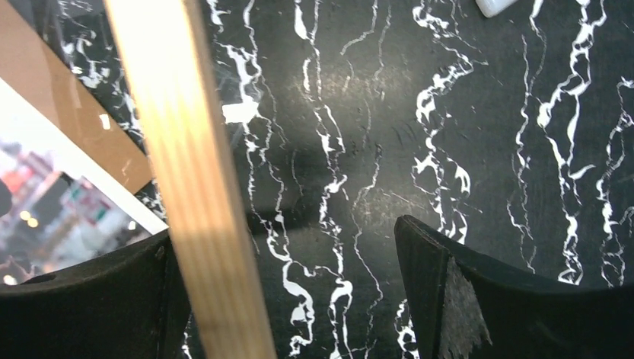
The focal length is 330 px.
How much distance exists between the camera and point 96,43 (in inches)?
10.84

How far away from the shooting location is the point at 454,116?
0.287 meters

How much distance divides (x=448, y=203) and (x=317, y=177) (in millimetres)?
122

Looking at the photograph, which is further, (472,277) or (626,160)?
(626,160)

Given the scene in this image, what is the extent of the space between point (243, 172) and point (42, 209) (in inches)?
7.20

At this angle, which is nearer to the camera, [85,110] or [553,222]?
[85,110]

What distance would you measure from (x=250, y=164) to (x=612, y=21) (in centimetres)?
33.0

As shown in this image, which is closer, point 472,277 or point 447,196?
point 472,277

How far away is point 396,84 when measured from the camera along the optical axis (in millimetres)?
282

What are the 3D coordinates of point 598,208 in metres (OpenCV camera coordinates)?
(0.262, 0.027, 0.301)

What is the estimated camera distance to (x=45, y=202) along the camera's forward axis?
0.291 meters

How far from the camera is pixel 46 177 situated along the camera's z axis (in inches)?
11.34

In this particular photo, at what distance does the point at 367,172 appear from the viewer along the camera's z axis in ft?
0.966

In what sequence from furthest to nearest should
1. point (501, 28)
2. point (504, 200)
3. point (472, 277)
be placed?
point (504, 200) → point (501, 28) → point (472, 277)

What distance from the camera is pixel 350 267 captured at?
30.9cm

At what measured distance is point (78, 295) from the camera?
6.7 centimetres

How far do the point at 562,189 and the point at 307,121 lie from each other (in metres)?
0.241

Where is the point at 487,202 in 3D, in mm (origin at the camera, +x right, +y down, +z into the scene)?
(156, 21, 300)

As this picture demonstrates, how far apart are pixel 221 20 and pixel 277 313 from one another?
267mm

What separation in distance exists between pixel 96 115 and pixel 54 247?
0.128m

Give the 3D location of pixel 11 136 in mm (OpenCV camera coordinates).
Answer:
(-263, -37, 283)

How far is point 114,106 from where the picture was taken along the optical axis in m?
0.284

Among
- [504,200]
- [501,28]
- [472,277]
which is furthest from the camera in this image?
[504,200]
